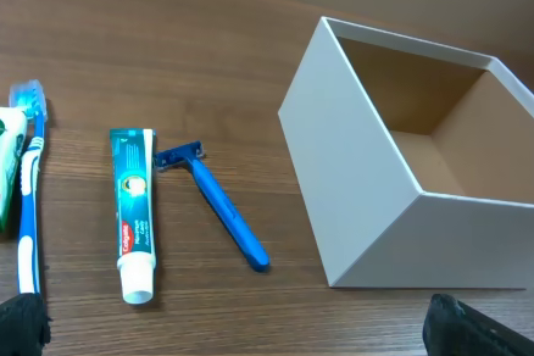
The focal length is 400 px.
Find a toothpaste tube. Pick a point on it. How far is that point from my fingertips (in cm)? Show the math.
Where the fingertips would meet: pixel (234, 313), depth: about 9.5 cm
Toothpaste tube: pixel (132, 143), depth: about 28.8 cm
Forward = object depth - fingertip depth = 28.8 - 9.5 = 19.3 cm
Right of the fingertips: about -7.6 cm
Down from the fingertips: about -5.5 cm
Straight-line distance = sqrt(forward^2 + right^2 + down^2) = sqrt(19.3^2 + (-7.6)^2 + (-5.5)^2) = 21.5 cm
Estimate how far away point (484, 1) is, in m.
0.65
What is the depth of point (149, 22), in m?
0.43
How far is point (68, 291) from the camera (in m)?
0.22
